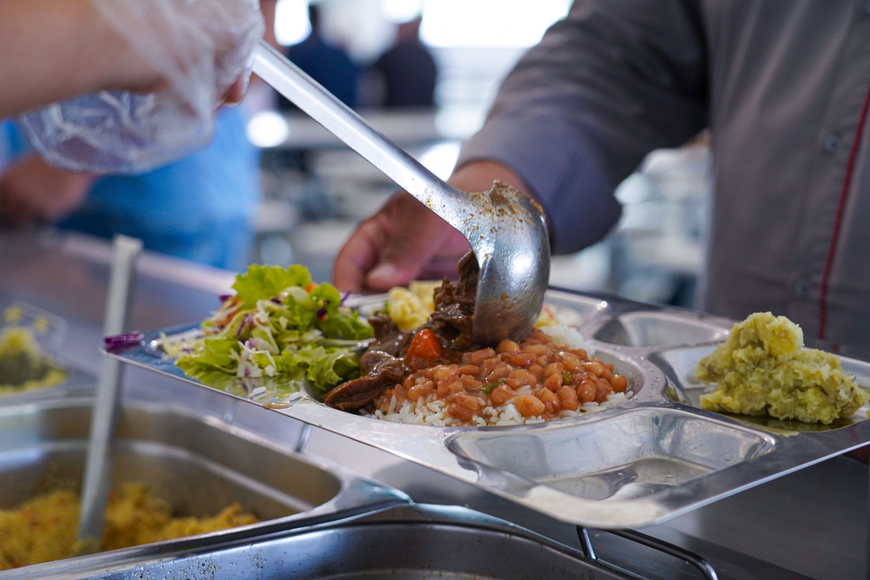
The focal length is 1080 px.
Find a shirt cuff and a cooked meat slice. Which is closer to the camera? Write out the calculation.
Shirt cuff: at (551, 175), depth ≈ 78.8 cm
Cooked meat slice: at (368, 382), depth ≈ 54.1 cm
Comparison: 54.1 < 78.8
Answer: cooked meat slice
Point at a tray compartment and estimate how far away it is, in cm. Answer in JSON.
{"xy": [617, 451], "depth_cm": 48.1}
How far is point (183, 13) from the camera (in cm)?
57.8
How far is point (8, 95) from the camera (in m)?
0.540
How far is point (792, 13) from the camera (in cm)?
73.7
